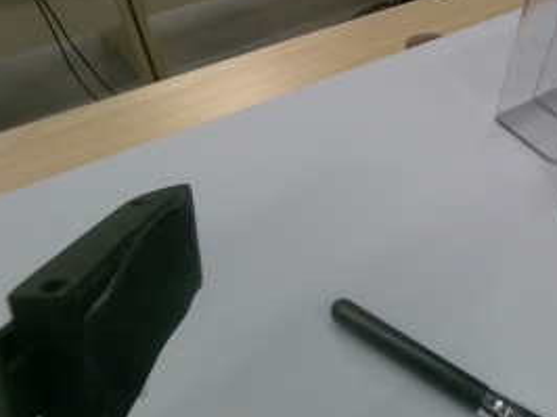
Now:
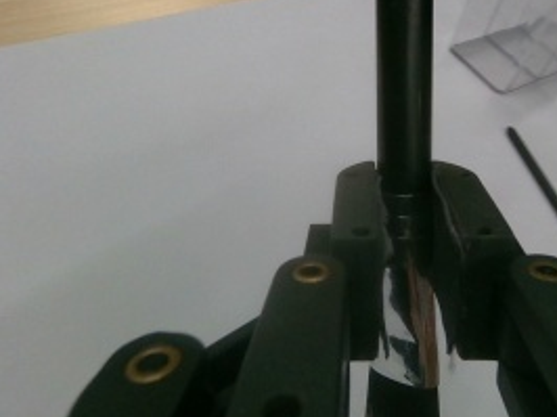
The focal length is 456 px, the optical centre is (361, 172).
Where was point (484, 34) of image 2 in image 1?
[532, 97]
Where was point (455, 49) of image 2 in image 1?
[500, 118]
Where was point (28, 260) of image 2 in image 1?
hidden
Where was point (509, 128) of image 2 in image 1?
out of view
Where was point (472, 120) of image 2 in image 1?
[523, 198]
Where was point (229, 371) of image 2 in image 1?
on the gripper
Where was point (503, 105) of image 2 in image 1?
out of view
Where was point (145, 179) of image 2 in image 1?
hidden
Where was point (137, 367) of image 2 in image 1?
on the gripper
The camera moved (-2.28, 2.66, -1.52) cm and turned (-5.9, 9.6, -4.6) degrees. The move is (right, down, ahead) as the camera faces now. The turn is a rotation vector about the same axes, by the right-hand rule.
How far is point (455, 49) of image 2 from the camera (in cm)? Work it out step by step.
Same point in image 1: (500, 118)
Lens distortion: small
Corrected for the turn = (500, 118) rotated by (5.9, -9.6, 4.6) degrees = (427, 81)
Disparity in y = 81 - 49 = 32 px
Pixels from centre = 81 - 172 = -91 px
Depth = (focal length * move down - pixels from centre * move ahead) / disparity = (456 * 2.66 - (-91) * (-1.52)) / 32 = (1212.96 - 138.32) / 32 = 1074.64 / 32 = 33.6 cm
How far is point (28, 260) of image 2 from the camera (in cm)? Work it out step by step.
Same point in image 1: hidden, so can't triangulate
Depth: about 18.1 cm
